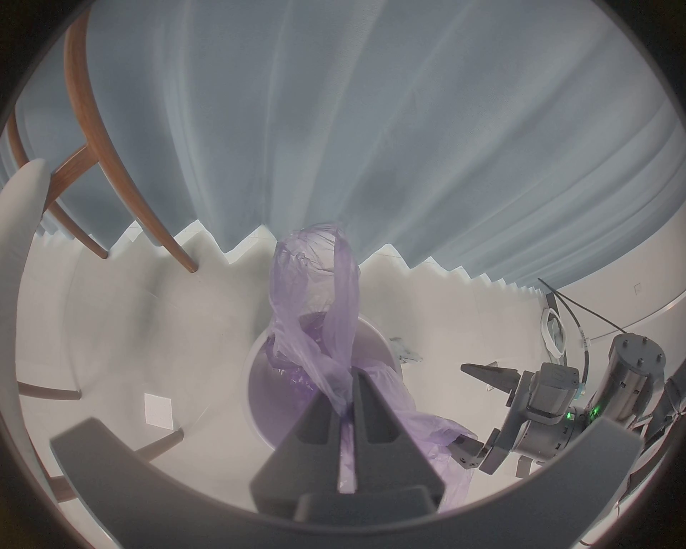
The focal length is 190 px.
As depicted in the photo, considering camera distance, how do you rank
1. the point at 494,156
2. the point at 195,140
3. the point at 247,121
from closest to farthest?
the point at 195,140 → the point at 247,121 → the point at 494,156

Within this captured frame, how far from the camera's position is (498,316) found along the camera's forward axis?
76.0 cm

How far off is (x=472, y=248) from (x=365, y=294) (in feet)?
1.289

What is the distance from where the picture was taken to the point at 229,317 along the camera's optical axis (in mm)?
405

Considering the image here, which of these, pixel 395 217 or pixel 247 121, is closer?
pixel 247 121

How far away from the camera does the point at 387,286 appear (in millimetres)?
595

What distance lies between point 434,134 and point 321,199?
0.228 metres

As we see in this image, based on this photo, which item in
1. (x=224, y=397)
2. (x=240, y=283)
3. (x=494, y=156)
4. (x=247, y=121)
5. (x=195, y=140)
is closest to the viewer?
(x=195, y=140)

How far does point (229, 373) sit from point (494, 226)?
0.807m

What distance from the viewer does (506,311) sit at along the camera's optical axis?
80.5 cm

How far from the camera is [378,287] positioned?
0.582 meters

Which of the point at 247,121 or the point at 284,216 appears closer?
the point at 247,121

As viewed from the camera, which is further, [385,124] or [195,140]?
[385,124]

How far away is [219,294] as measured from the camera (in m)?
0.415

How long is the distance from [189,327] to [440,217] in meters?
0.686

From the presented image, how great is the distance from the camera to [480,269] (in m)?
0.690

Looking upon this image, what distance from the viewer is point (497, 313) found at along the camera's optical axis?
0.765 meters

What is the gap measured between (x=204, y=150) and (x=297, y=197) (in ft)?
0.558

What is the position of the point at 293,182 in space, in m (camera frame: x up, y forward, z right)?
(0.160, 0.294, -0.089)

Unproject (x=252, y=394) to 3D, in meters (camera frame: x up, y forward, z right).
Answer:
(-0.152, 0.196, -0.117)

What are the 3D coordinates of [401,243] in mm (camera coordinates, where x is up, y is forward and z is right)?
(97, 564, 178)

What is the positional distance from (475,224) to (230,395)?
715 millimetres

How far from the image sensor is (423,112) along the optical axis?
0.215 metres
